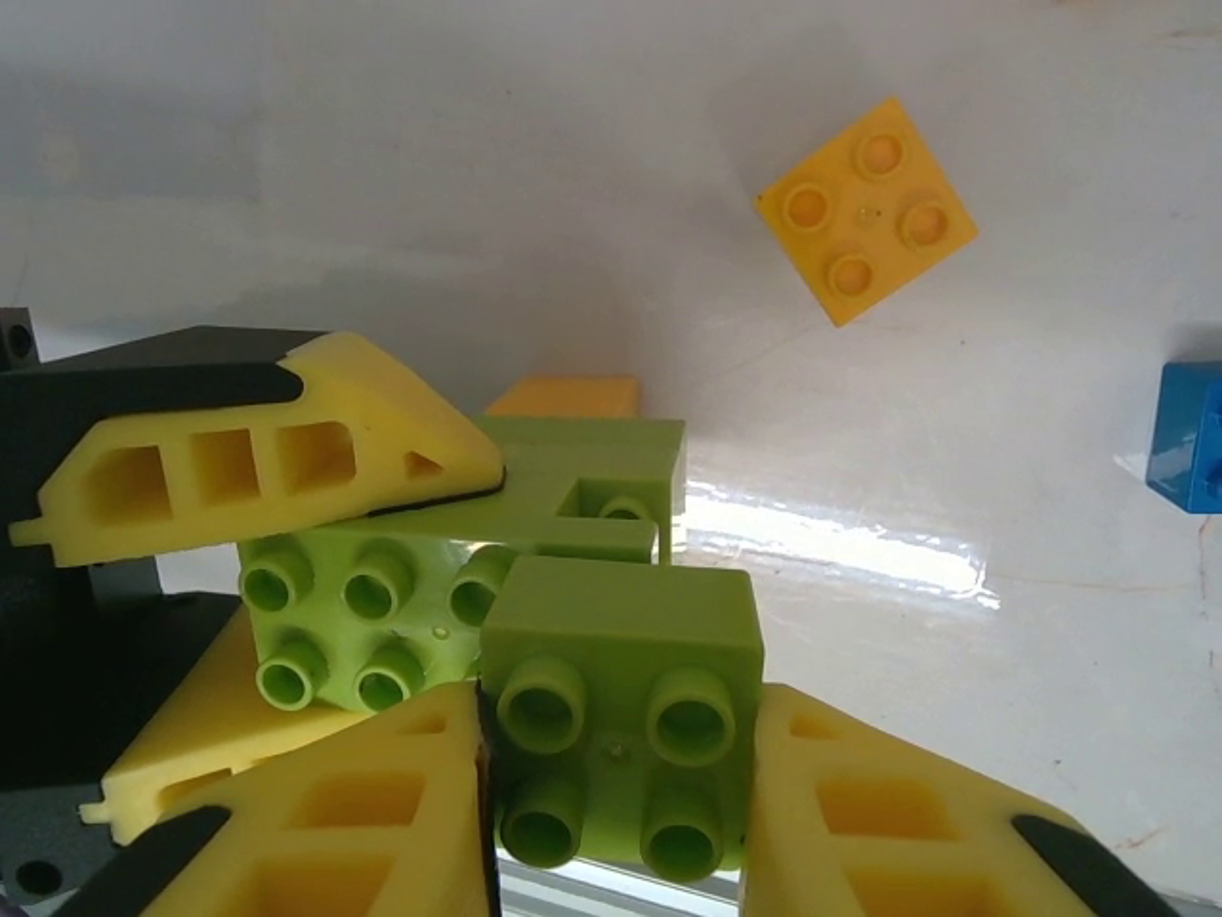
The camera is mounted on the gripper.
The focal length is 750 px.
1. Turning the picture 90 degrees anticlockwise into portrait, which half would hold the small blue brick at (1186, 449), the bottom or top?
Top
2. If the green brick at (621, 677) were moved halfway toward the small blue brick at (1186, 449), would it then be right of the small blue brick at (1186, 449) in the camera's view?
No
